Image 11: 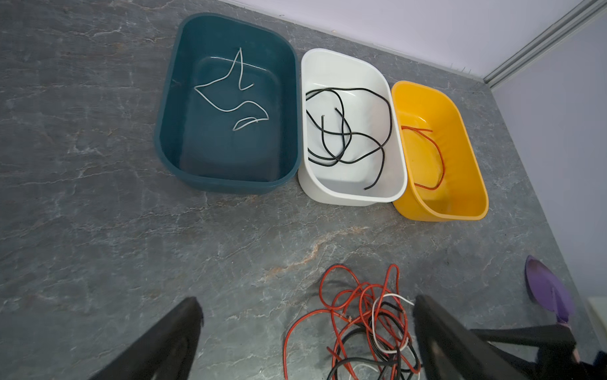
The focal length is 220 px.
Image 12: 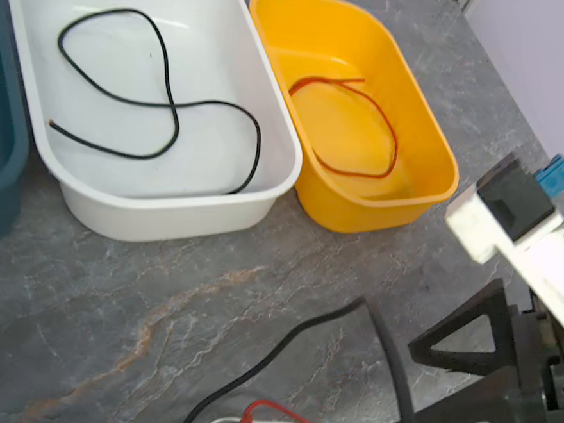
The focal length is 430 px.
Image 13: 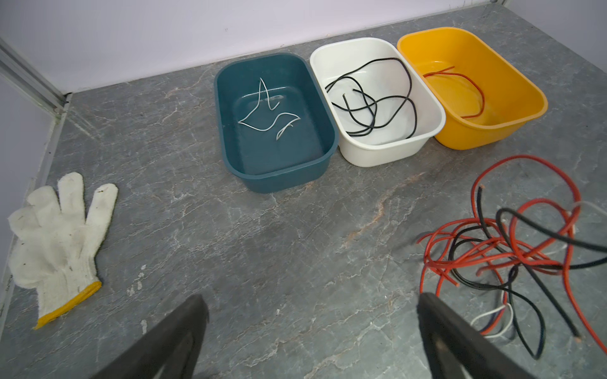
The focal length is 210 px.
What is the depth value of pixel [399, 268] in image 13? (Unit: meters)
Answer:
0.281 m
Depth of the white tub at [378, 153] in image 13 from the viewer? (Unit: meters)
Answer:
0.307 m
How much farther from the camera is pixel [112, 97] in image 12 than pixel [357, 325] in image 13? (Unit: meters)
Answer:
0.159 m
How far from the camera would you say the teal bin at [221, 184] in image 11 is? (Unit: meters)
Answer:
0.239 m
